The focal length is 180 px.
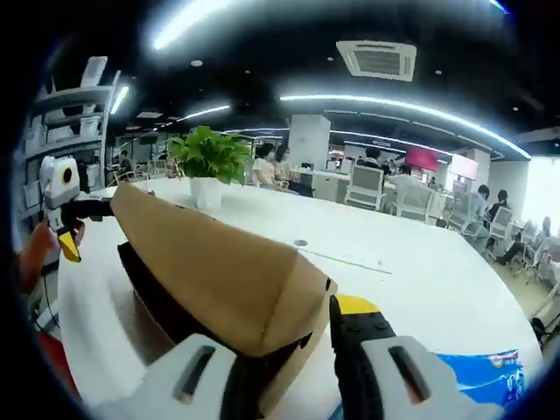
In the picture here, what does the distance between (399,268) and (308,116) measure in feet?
17.62

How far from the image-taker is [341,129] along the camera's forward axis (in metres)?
4.82

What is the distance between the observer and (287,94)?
340.9 centimetres

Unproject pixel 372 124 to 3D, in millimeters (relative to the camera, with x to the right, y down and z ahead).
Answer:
(2151, -2475, 4383)

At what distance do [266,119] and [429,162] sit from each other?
169.59 inches

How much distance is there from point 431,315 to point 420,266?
0.20 m

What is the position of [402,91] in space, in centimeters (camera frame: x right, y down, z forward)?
(182.6, -208.5, 223.1)

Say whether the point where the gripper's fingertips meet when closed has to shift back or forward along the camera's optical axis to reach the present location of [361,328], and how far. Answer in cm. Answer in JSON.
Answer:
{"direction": "back", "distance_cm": 5.9}

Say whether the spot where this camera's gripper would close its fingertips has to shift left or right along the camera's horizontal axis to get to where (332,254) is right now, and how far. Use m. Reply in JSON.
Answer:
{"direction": "right", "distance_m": 0.082}

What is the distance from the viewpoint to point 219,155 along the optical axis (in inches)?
24.96

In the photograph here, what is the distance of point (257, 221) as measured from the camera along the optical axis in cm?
62.1

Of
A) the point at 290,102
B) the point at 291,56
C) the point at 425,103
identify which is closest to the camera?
the point at 291,56

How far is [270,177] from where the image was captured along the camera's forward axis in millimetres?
2811

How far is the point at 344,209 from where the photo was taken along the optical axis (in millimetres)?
920

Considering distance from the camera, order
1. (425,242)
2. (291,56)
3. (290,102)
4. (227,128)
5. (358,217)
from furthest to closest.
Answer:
(227,128) > (290,102) > (291,56) > (358,217) > (425,242)

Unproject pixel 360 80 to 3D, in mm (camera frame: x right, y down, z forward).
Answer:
(1086, -2203, 2307)

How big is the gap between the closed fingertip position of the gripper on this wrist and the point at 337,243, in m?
0.40

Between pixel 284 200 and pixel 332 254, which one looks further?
pixel 284 200

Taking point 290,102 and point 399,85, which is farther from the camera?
point 290,102

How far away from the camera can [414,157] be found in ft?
8.63

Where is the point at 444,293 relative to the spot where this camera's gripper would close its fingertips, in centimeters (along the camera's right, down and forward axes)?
(32.1, 12.3, 15.2)

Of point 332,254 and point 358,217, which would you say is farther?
point 358,217

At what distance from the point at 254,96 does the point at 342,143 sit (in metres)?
2.79

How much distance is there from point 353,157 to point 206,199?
4866 millimetres

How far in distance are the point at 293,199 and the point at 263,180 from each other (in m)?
1.85

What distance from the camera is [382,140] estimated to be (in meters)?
4.40

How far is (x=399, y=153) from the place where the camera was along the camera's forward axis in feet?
14.02
